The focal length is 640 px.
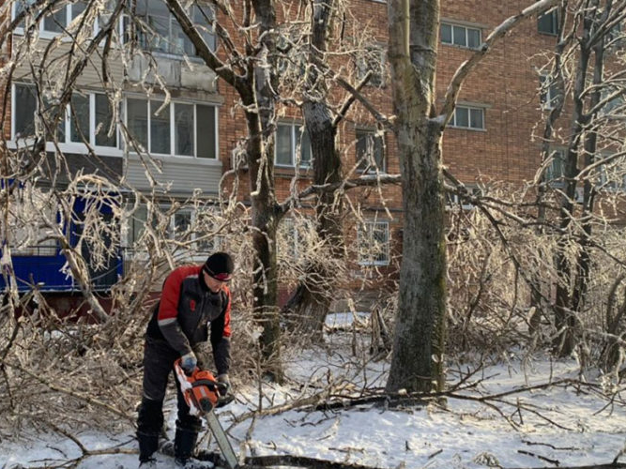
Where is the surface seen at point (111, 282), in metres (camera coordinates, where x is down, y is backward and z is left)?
(0.84, -10.90, 3.50)

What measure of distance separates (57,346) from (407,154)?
12.7ft

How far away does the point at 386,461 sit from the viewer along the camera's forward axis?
4755 millimetres

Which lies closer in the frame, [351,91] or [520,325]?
[351,91]

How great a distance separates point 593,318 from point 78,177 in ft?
22.1

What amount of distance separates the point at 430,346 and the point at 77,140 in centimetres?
1224

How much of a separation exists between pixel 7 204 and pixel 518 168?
66.7ft

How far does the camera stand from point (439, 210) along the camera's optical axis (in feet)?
20.3

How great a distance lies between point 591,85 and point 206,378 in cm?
800

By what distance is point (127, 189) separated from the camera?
5728mm

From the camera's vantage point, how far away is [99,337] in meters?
6.13

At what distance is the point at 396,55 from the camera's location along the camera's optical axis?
20.7 feet

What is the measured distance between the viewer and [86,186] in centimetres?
670

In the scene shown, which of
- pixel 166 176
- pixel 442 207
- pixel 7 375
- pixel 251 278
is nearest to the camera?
pixel 7 375

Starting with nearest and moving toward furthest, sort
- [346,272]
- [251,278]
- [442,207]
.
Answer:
[442,207], [251,278], [346,272]

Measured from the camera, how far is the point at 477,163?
70.3ft

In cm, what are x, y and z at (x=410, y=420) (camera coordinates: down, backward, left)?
(159, -557, -82)

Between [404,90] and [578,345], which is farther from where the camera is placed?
[578,345]

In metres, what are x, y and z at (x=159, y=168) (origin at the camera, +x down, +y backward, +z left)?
(-0.52, -4.93, 1.20)

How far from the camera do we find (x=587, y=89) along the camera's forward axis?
968 cm

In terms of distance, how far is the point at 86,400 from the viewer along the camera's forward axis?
501 cm

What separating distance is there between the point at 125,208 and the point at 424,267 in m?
3.44
